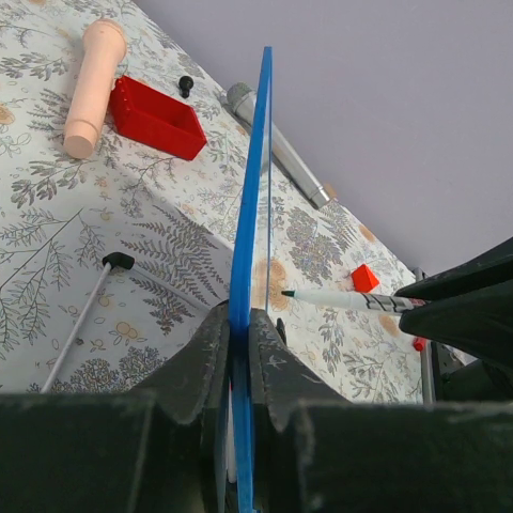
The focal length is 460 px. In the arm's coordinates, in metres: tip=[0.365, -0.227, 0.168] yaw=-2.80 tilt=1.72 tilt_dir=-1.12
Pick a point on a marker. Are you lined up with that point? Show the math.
Marker: at (376, 304)
Going straight down, the gripper lands at: (50, 492)
Gap right in the image: about 0.091 m
Gap up in the image: about 0.066 m
Image right, in the arm's axes = (cos(yaw), sin(yaw)) = (cos(-2.80), sin(-2.80)) = (-0.942, -0.335)
Image up, in the arm's axes = (-sin(yaw), cos(yaw)) = (0.335, -0.942)
Move = gap right * image right + gap up * image up = 0.091 * (-0.942, -0.335) + 0.066 * (0.335, -0.942) = (-0.064, -0.093) m
Goal = tip + move = (0.365, -0.227) + (-0.064, -0.093) = (0.301, -0.320) m
Length of the move = sqrt((-0.064)^2 + (-0.093)^2) = 0.113 m
Lined up (within 0.02 m)? 0.113 >= 0.02, so no
